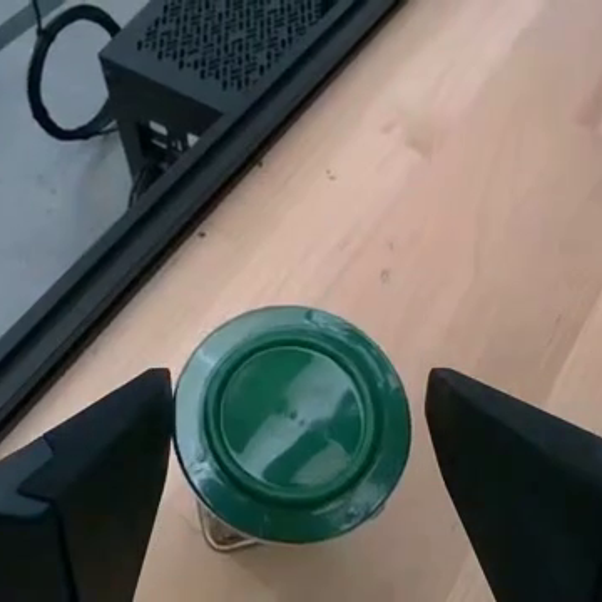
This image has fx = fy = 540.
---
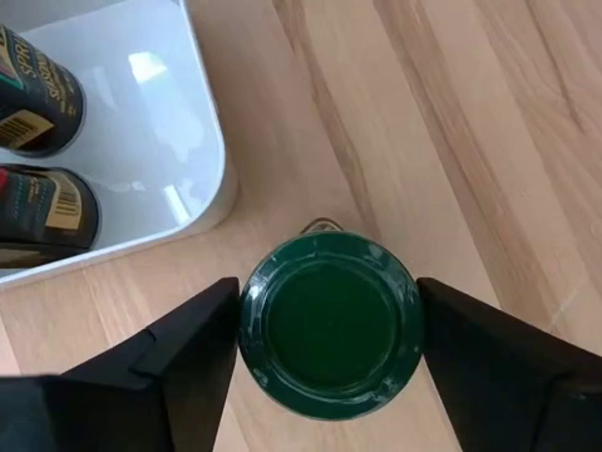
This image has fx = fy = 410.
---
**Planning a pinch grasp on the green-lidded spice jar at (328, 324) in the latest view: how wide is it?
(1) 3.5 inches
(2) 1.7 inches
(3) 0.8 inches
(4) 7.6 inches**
2

